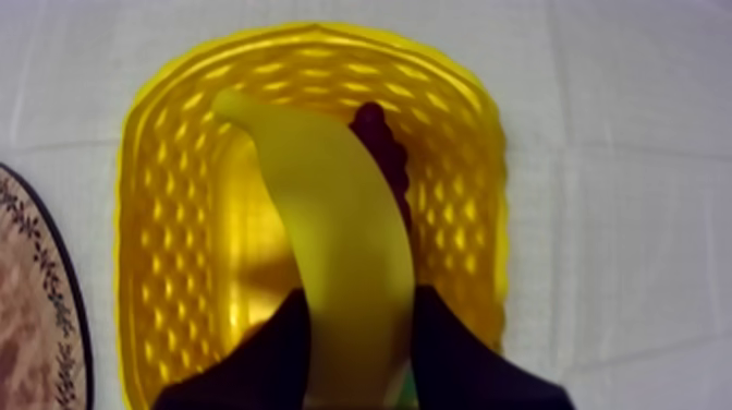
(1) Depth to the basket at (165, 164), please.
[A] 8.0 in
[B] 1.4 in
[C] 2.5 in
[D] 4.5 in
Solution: [A]
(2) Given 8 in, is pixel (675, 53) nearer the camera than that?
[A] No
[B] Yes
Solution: [A]
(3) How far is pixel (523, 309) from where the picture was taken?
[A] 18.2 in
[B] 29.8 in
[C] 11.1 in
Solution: [C]
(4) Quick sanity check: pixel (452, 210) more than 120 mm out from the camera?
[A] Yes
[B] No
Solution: [A]
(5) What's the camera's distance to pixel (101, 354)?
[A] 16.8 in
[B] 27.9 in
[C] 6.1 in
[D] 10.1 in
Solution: [D]
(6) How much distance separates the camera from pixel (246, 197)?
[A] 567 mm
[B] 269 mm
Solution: [B]
